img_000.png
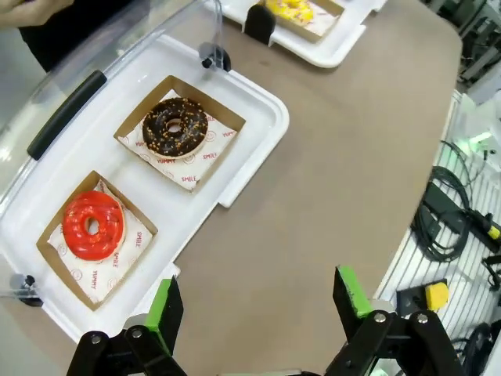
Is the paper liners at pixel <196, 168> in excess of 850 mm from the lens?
no
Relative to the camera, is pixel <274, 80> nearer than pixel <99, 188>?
no
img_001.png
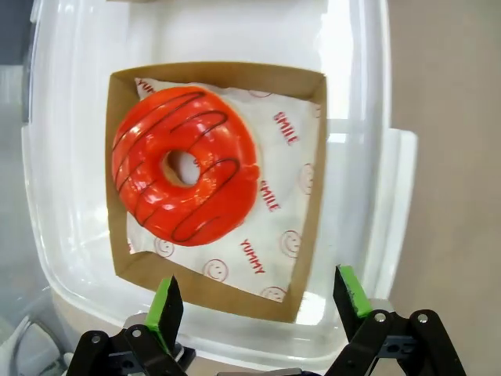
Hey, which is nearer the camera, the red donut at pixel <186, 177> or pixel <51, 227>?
red donut at pixel <186, 177>
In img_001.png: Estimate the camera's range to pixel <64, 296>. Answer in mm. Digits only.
229
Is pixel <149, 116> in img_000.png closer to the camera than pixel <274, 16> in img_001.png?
no
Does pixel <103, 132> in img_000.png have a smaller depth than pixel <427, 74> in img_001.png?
no
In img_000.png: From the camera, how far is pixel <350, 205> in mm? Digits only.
411
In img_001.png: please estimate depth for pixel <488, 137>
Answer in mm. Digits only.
140
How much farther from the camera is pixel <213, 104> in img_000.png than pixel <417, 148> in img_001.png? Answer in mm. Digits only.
239
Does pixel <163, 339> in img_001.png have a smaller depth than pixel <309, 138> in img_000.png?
yes
